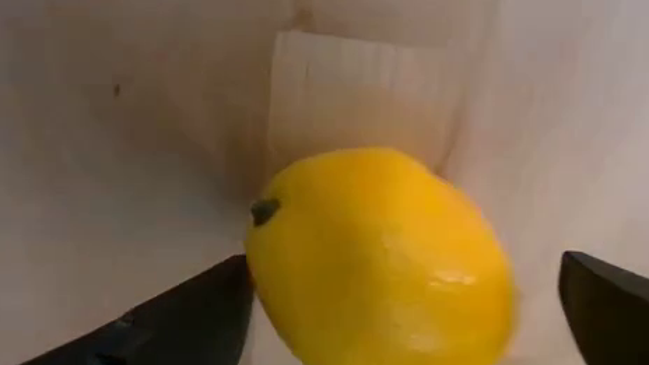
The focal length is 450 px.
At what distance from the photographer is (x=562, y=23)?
0.108 m

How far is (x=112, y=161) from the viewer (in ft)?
0.367

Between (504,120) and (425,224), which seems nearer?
(425,224)

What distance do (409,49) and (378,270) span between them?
0.055 m

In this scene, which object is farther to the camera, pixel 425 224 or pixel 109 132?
pixel 109 132

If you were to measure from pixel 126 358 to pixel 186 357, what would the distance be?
0.055 feet

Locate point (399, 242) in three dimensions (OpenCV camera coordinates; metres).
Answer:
(0.014, 0.011, 0.082)

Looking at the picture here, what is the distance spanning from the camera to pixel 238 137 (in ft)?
0.370

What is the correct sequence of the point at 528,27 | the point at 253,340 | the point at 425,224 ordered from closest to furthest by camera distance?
the point at 425,224 → the point at 528,27 → the point at 253,340

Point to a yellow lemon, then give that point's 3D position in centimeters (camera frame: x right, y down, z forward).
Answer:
(379,274), at (1.0, 1.7, 8.1)

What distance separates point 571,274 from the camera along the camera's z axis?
3.84 inches

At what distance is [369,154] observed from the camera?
96 mm

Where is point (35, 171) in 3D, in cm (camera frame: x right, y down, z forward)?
(-6.7, -0.2, 11.1)

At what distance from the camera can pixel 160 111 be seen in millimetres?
107

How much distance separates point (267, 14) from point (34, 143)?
0.197ft

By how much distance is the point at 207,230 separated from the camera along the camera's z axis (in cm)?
12.4

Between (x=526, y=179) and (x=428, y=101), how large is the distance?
0.042 m

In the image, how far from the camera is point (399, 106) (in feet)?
0.374
